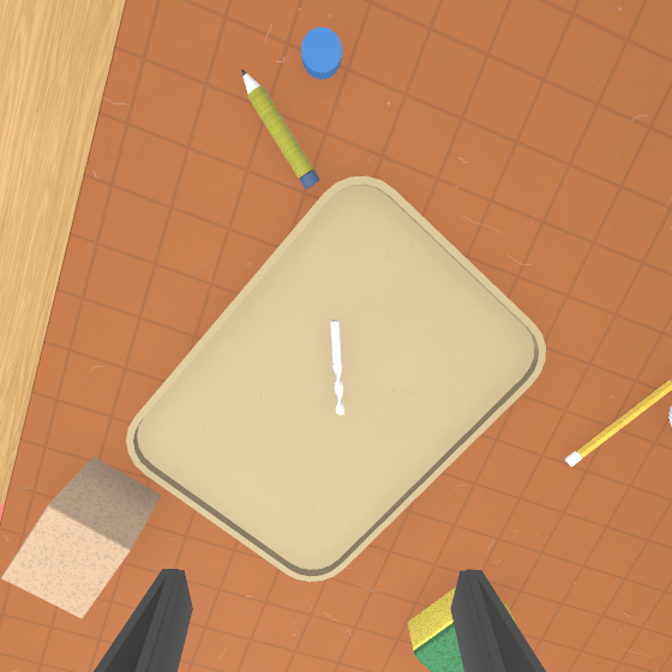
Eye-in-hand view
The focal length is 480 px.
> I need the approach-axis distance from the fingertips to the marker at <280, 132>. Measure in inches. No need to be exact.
about 12 in
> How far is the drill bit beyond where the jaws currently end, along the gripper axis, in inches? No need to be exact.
about 10 in
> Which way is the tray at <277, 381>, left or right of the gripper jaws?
left
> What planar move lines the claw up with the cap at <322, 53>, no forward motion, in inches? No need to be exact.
left: 0 in, up: 5 in
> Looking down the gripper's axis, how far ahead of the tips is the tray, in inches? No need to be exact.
about 10 in
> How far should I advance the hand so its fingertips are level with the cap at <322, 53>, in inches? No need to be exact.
about 13 in
